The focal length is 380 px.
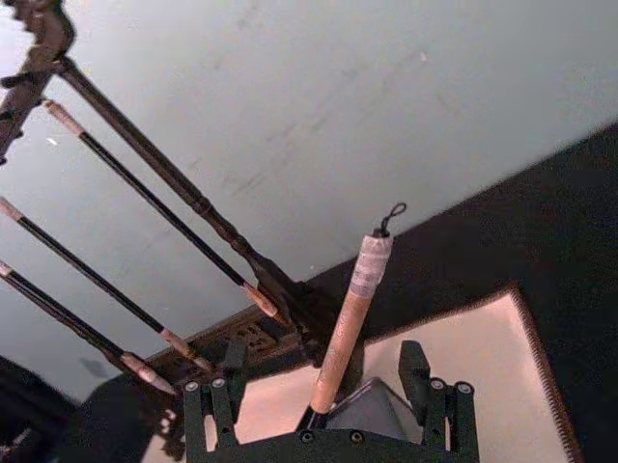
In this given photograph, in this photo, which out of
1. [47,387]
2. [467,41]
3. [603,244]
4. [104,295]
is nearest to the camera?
[603,244]

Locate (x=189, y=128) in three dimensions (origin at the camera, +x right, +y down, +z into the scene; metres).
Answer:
(-0.137, -0.120, 0.442)

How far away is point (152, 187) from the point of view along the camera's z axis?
0.506 m

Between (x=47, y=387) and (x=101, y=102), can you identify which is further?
(x=47, y=387)

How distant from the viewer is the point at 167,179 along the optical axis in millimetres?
268

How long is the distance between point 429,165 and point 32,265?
67.5 centimetres

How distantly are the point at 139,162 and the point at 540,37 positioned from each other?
0.452m

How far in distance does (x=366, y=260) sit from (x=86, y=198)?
0.494m

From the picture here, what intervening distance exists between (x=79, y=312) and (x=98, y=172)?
35.5 cm

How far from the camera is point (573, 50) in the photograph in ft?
1.074

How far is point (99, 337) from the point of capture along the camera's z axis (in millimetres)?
402

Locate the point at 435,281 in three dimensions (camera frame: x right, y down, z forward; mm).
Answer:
(122, 47, 363)

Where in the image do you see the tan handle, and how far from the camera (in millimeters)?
(343, 323), 206 millimeters

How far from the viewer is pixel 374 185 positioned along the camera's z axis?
1.453 feet

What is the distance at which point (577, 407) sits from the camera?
213 mm

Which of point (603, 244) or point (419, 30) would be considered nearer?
point (603, 244)

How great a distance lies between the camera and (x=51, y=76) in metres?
0.247

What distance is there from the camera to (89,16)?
38.5 centimetres
